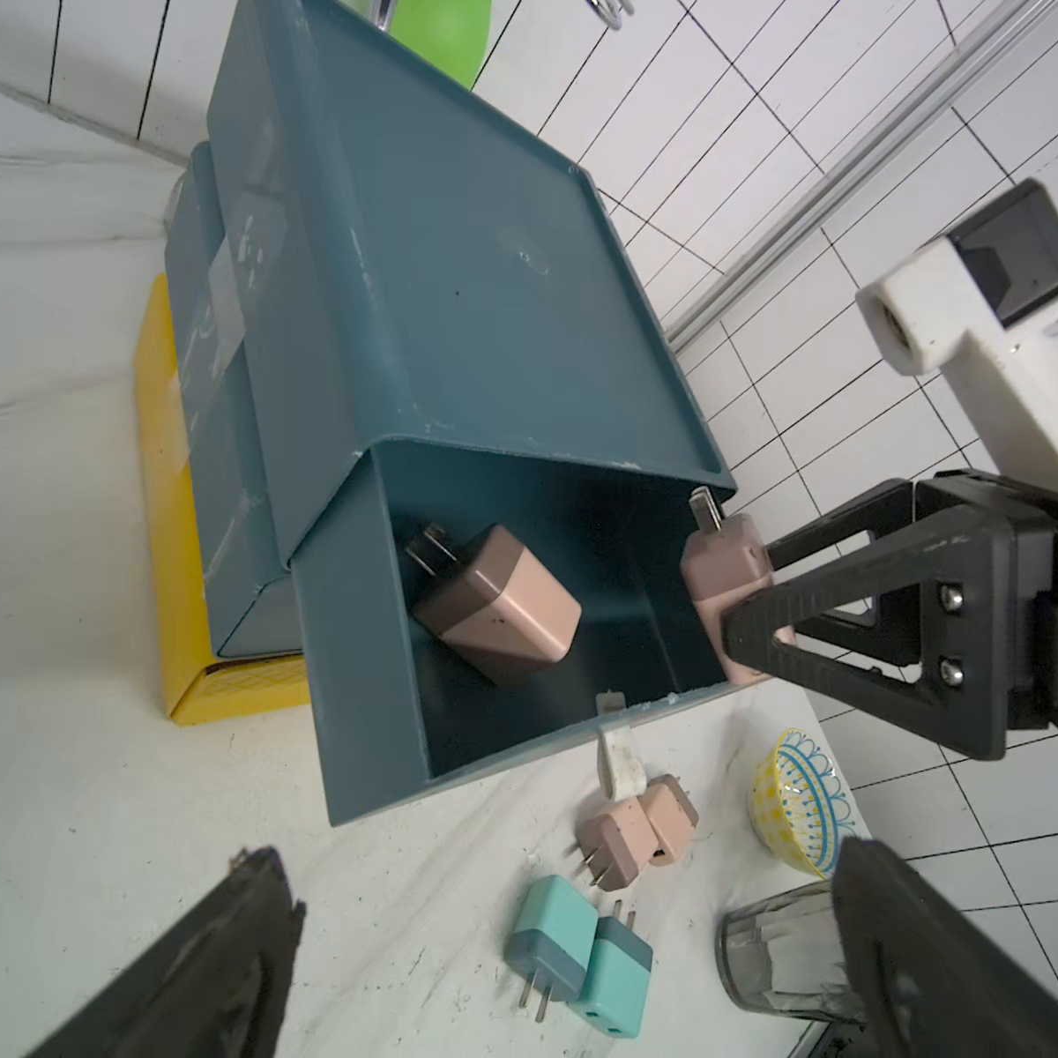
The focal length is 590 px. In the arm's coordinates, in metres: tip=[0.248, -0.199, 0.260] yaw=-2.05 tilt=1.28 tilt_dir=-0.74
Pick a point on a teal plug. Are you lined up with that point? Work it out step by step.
Teal plug: at (608, 1004)
Spot straight below the gripper: (152, 989)
Error right in the image ~ 0.228 m
Error up in the image ~ 0.004 m
Image right, in the arm's axes = (cos(yaw), sin(yaw)) = (cos(-2.05), sin(-2.05)) = (-0.461, -0.887)
Image up, in the arm's axes = (-sin(yaw), cos(yaw)) = (0.887, -0.461)
Move = error right * image right + error up * image up = 0.228 * (-0.461, -0.887) + 0.004 * (0.887, -0.461) = (-0.102, -0.204) m
Goal = tip + move = (0.248, -0.199) + (-0.102, -0.204) = (0.146, -0.403) m
Length of the move = sqrt((-0.102)**2 + (-0.204)**2) = 0.228 m
Lined up (within 0.02 m)? 0.228 >= 0.02, so no
